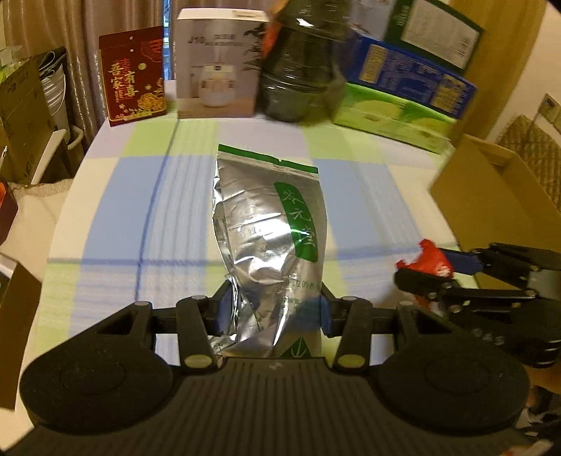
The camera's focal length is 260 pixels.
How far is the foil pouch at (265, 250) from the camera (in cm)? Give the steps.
True size ≈ 5.6 cm
Edges: (220, 250), (324, 252)
Size in the image = √((324 − 220)² + (252 − 250)²) = 104 px
Depth = focal length × true size ÷ size in the image = 260 × 5.6 ÷ 104 = 14.0 cm
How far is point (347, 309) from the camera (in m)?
0.101
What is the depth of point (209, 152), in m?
0.361
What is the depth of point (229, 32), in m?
0.299
